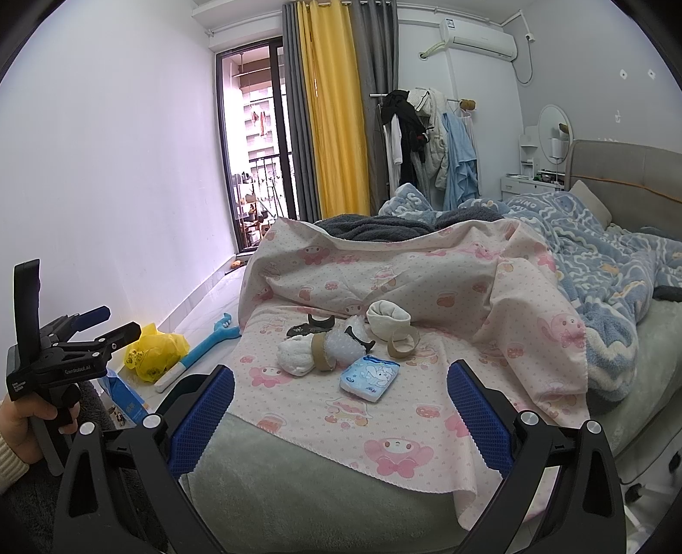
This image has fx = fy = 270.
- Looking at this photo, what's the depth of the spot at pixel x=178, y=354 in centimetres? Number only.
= 104.0
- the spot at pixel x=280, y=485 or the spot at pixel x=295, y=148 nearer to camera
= spot at pixel x=280, y=485
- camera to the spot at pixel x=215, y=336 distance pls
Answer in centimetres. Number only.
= 122.7
